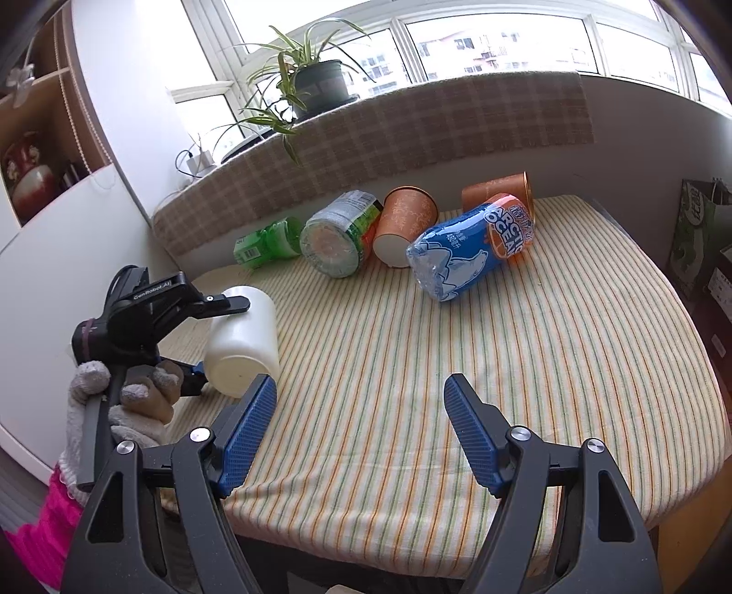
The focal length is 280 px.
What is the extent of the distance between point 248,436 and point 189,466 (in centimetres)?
2.7

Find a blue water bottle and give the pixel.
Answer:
(466,246)

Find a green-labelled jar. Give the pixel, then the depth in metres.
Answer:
[338,241], 0.307 metres

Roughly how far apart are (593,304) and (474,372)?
0.425 ft

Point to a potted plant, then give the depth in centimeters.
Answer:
(316,87), 42.7 centimeters

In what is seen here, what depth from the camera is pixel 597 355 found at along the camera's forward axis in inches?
6.06

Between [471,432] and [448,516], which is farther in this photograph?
[448,516]

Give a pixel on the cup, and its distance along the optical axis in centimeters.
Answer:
(242,338), 21.6 centimeters

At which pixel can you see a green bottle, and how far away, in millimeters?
(265,246), 425 millimeters

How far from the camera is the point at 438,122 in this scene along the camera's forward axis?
0.34 meters

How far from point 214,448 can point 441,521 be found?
134 mm

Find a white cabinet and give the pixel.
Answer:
[68,238]

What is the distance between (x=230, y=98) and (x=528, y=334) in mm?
1368

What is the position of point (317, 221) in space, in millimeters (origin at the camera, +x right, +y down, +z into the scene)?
(-49, -91, 302)

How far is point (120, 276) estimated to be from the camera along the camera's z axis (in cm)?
18.7

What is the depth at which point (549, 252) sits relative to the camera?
0.25 m

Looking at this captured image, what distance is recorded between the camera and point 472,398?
0.297 ft

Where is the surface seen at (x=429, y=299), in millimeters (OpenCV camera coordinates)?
(66, -4, 267)

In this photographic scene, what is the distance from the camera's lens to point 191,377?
9.92 inches

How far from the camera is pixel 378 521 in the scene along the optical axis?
0.434ft

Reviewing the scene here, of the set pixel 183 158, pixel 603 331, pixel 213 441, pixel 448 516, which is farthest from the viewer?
pixel 183 158

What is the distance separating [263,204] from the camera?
1.593 ft

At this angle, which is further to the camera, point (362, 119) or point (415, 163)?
point (415, 163)
